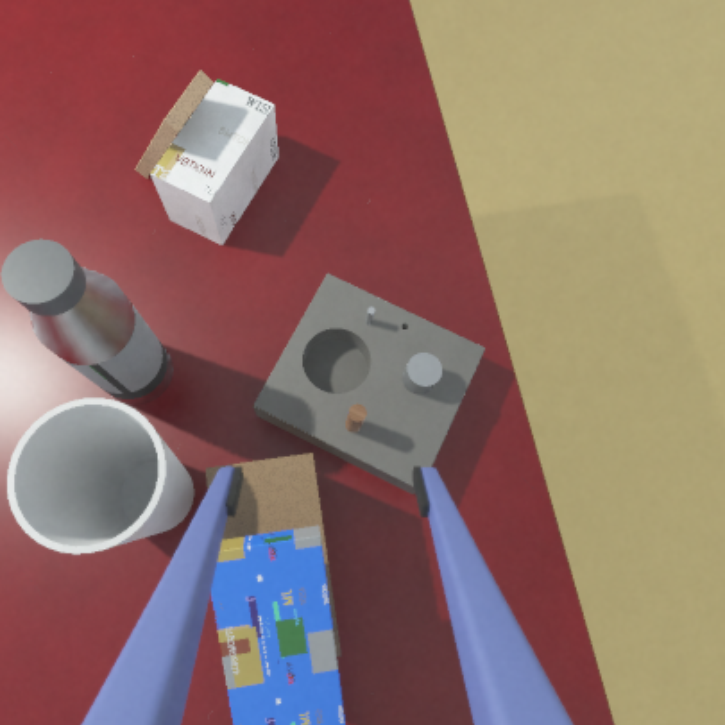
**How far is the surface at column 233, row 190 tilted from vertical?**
0 degrees.

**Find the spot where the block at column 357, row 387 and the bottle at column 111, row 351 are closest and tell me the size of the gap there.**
0.062 meters.

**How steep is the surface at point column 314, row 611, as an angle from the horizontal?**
24 degrees.

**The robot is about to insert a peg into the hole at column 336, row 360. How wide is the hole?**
0.043 meters.

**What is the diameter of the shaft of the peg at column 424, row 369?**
0.021 meters.

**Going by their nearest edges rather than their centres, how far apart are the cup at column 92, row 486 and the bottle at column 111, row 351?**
0.028 meters.

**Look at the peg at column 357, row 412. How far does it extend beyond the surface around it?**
0.031 meters.

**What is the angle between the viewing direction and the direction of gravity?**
20 degrees.

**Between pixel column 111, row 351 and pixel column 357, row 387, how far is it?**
0.154 meters.

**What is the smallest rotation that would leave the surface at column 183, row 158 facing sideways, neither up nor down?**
90 degrees.

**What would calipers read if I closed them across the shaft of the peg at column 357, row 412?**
0.010 meters.

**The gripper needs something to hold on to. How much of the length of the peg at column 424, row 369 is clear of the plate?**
0.018 meters.

